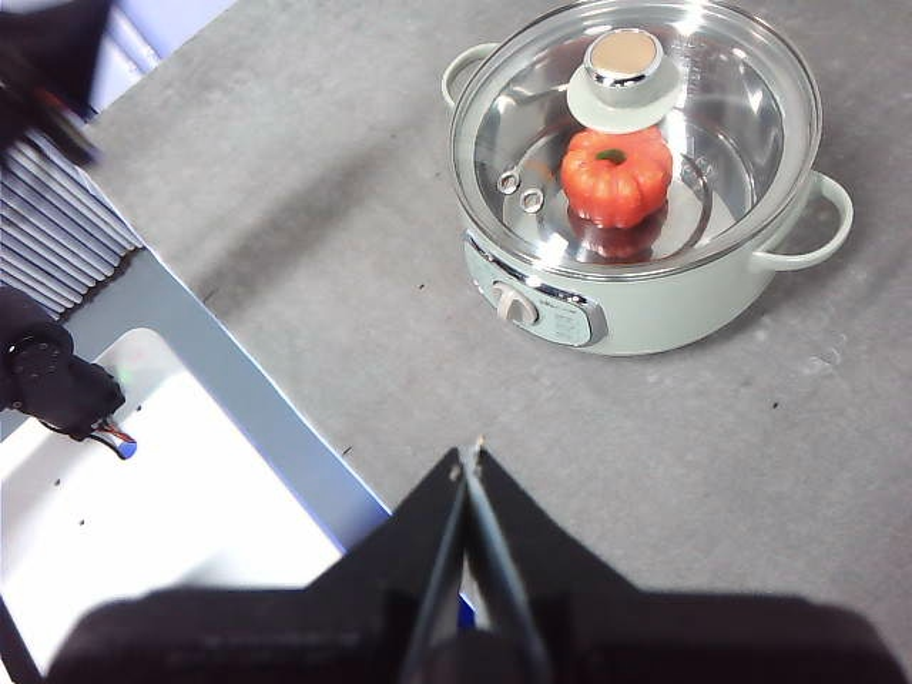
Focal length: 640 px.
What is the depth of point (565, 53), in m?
0.480
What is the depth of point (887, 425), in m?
0.446
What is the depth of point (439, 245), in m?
0.585
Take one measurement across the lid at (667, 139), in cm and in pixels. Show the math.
Physical span ≈ 23.5 cm
Opposite edges: (452, 139), (818, 139)
Span in pixels = 818 - 452 = 366 px
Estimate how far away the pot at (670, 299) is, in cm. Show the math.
Physical span ≈ 23.0 cm
Opposite edges: (464, 222), (821, 117)
Span in pixels = √((821 - 464)² + (222 - 117)²) = 372 px
Distance = focal length × physical span / span in pixels = 640 × 23.0 / 372 = 39.6 cm
